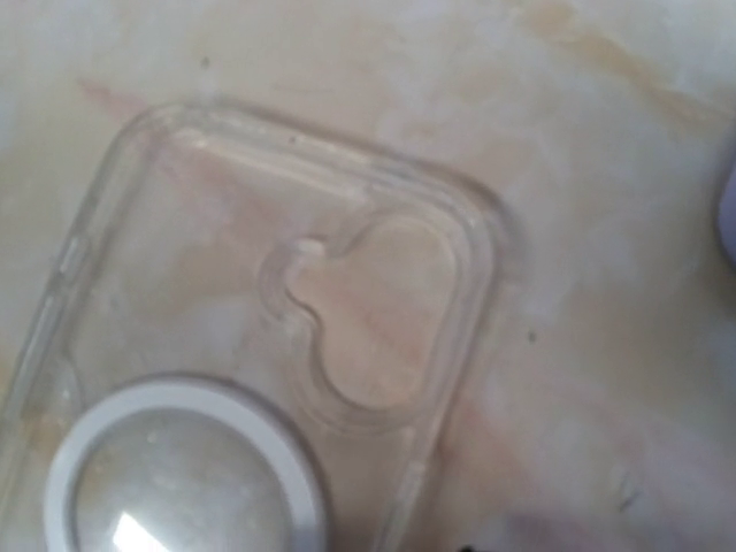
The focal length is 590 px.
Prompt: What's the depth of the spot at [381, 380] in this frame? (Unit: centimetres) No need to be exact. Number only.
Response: 11

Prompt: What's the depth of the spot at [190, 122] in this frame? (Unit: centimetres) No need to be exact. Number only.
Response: 12

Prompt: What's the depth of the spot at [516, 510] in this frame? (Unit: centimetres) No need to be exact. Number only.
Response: 10

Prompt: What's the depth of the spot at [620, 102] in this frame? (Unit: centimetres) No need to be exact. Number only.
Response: 12

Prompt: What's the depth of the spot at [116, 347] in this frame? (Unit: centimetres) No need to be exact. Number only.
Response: 11

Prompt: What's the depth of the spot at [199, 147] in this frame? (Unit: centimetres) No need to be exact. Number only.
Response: 12

